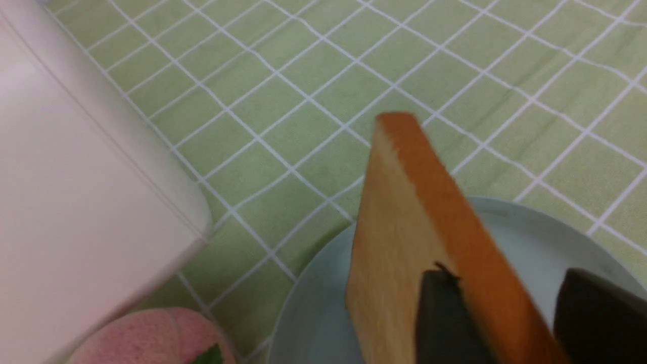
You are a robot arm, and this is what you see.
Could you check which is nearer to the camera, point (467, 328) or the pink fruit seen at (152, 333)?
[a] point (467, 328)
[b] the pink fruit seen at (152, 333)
a

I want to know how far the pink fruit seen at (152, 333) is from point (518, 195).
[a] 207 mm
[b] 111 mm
a

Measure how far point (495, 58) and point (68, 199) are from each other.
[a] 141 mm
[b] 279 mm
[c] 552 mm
b

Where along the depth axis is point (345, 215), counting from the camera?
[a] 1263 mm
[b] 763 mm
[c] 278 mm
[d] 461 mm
c

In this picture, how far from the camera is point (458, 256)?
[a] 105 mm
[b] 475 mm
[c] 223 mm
a

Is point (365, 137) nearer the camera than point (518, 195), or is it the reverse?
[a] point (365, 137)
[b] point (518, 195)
b

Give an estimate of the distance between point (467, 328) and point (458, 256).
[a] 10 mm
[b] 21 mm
b

